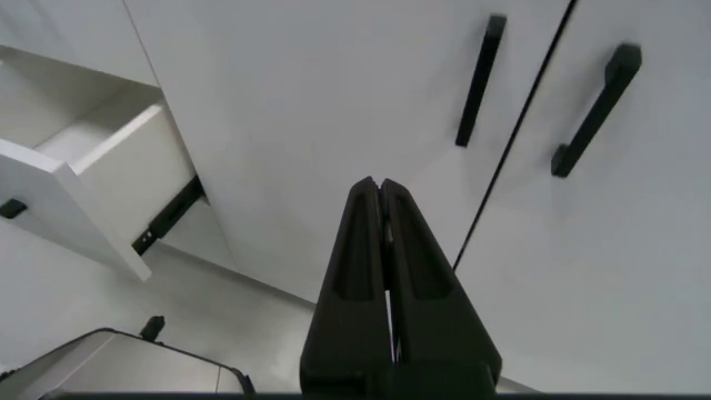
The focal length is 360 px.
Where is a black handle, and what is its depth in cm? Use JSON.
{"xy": [626, 61], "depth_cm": 23.3}
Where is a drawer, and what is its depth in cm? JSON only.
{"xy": [97, 171], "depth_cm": 41.9}
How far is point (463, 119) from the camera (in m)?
0.305
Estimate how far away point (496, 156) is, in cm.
34.3
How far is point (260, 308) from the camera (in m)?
0.802
